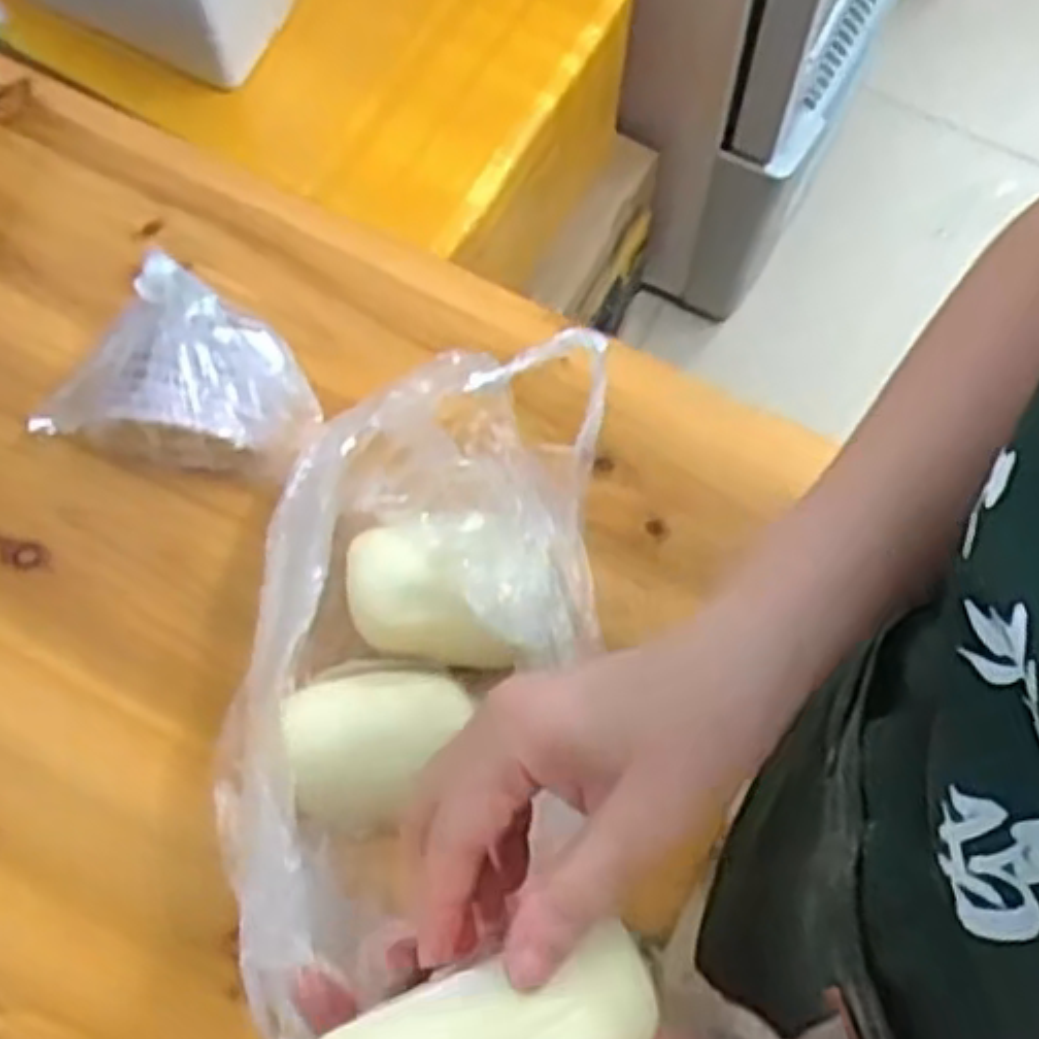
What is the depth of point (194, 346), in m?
0.581
